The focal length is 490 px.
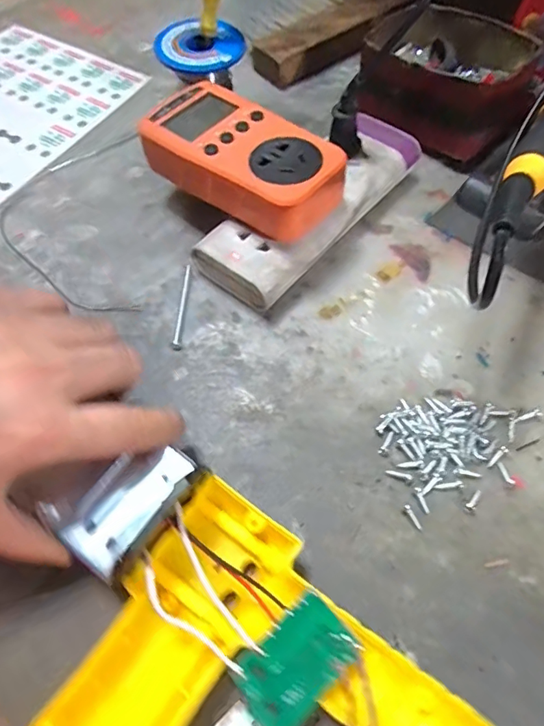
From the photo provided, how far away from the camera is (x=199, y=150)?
289 millimetres

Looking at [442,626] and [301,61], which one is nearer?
[442,626]

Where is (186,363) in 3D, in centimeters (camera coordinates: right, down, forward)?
(-5.1, 0.0, 29.1)

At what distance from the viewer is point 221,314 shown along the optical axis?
12.12 inches

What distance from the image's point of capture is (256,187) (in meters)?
0.279

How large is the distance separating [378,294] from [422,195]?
10.1 cm

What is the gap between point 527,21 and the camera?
342 mm

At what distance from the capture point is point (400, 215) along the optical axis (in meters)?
0.349

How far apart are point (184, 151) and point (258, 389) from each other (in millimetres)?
147

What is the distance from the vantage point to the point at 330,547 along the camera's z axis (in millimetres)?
240

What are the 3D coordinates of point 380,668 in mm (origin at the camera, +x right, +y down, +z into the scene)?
(45, 127, 203)

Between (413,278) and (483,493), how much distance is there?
14.2 centimetres

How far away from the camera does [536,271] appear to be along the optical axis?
322 millimetres

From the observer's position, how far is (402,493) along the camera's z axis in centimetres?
25.1

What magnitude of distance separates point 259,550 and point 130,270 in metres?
0.198

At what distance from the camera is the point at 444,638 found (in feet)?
0.726

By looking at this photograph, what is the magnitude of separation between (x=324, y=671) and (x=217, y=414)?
134mm

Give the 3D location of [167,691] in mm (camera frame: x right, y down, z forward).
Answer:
(-44, 138, 204)

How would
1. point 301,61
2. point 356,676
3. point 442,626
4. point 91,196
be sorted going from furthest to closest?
point 301,61 > point 91,196 > point 442,626 > point 356,676

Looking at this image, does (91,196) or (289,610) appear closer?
(289,610)

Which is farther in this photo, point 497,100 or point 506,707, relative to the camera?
point 497,100

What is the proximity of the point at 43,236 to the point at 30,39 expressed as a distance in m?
0.254

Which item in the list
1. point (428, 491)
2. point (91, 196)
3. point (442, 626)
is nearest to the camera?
point (442, 626)
